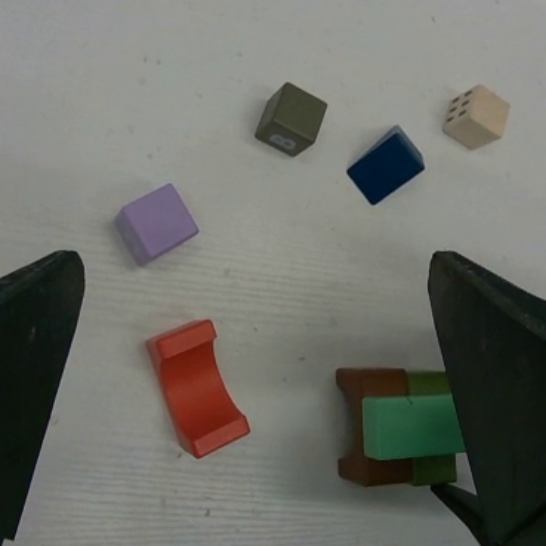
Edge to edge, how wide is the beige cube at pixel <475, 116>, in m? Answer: about 0.043 metres
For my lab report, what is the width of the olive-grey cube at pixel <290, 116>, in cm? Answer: about 3.4 centimetres
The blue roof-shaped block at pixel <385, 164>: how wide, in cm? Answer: about 3.1 centimetres
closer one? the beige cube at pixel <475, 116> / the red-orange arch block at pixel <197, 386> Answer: the red-orange arch block
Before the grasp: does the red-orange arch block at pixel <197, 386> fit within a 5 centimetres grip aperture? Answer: yes
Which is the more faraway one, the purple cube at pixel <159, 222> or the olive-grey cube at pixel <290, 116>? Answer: the olive-grey cube
